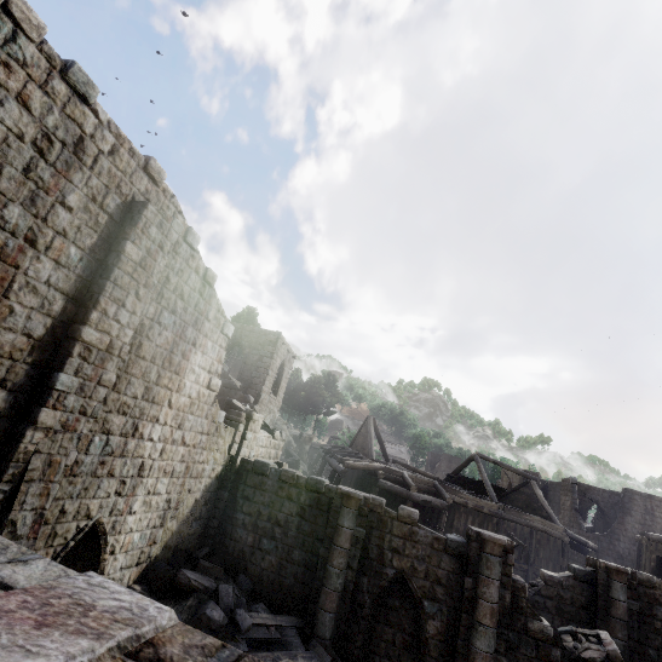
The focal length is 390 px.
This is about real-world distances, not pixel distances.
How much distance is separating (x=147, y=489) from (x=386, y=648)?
30.1 ft

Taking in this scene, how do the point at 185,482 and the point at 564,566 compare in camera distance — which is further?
the point at 564,566

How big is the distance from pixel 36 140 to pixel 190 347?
6586 millimetres

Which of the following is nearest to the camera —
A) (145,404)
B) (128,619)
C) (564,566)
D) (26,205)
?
(128,619)

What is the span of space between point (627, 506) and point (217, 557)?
33948 mm

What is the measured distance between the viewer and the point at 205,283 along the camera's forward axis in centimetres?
1168

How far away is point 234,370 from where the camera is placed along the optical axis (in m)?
52.6

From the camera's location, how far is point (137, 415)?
994 centimetres

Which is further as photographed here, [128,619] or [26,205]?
[26,205]

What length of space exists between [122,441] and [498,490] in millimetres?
34638

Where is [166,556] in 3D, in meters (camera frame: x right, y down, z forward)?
(-5.25, 7.07, 12.42)

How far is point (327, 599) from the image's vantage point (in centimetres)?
1300

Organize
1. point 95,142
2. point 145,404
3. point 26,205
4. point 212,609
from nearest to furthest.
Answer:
point 26,205
point 95,142
point 145,404
point 212,609

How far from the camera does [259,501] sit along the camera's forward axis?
15.0m

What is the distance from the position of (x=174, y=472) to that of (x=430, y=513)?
20160 millimetres

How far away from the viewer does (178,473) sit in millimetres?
12252

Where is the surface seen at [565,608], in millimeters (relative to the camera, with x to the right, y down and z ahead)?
(9205, 10887, 16336)

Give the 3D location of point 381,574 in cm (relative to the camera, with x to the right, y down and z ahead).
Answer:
(164, 807, 1347)

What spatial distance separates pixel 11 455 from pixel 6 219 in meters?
4.06

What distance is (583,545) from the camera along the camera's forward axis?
27891 millimetres

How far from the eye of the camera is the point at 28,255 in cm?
650

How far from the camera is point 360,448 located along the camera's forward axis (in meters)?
31.8

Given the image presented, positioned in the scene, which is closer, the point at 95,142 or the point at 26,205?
the point at 26,205
